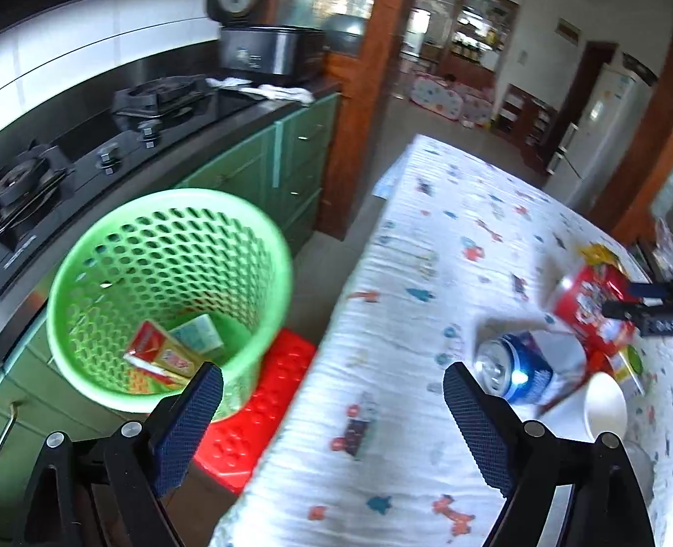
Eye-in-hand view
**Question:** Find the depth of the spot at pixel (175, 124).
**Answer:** The depth is 52.9 cm.

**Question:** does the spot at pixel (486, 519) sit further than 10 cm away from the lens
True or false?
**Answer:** True

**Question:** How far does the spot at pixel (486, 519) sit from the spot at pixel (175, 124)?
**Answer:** roughly 78.7 cm

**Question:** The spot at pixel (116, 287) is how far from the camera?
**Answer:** It's 32.8 cm away.

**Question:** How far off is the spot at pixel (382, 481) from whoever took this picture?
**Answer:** It's 18.7 cm away.

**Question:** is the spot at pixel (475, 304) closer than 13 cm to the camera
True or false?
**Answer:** False

